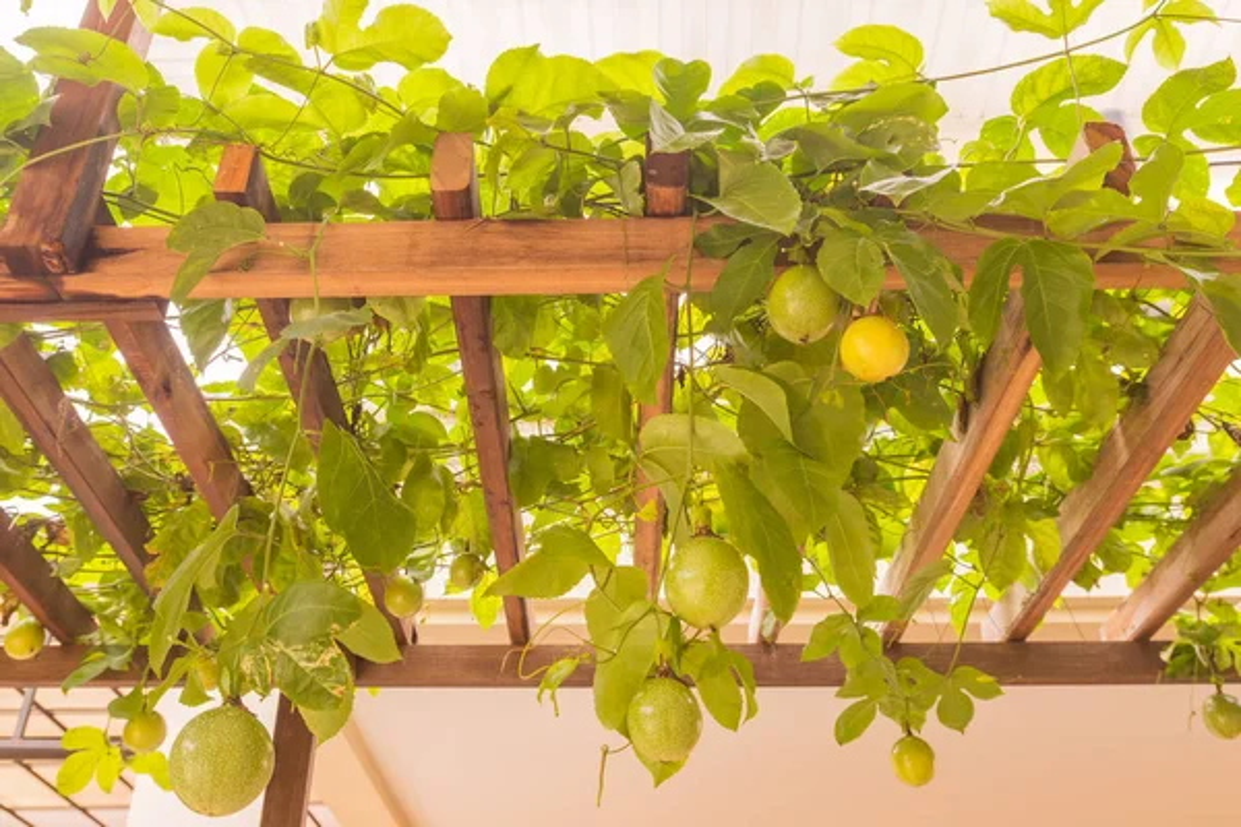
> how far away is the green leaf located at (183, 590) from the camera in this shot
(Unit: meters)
1.182 m.
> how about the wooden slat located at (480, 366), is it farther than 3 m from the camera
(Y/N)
N.
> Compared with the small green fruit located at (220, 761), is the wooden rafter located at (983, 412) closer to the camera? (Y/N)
N.
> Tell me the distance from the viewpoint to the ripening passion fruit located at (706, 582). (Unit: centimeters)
116.9 cm.
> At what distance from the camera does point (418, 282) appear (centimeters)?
128.8 cm.
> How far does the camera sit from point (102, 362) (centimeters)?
176.9 cm.
